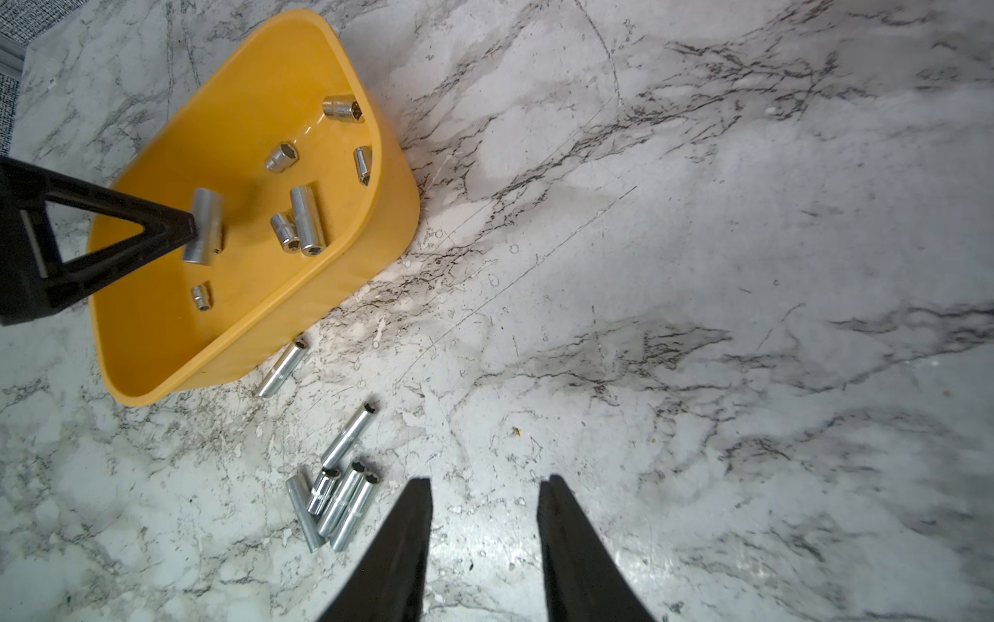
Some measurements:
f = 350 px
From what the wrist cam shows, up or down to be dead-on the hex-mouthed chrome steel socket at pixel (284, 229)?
up

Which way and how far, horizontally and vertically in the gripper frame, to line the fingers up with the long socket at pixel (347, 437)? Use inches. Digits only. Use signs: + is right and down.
(-3.6, 3.4)

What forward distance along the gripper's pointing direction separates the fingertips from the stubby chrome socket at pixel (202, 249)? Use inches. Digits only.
8.0

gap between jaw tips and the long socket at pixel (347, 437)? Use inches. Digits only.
6.4

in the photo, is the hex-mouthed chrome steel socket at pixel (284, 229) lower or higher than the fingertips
higher

